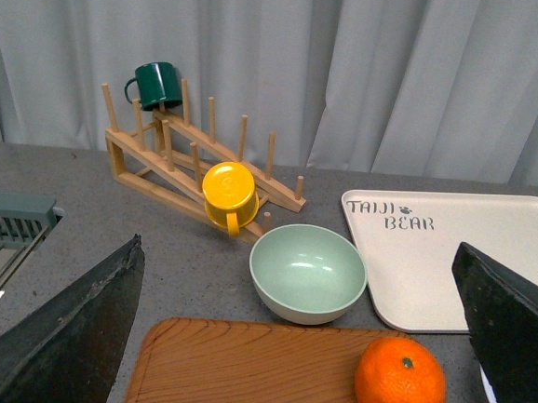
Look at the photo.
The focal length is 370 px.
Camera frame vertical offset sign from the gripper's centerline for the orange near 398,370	down
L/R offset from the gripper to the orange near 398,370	right: 10.4 centimeters
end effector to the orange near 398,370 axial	10.9 centimeters
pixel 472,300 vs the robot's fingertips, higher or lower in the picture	lower
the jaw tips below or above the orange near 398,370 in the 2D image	above
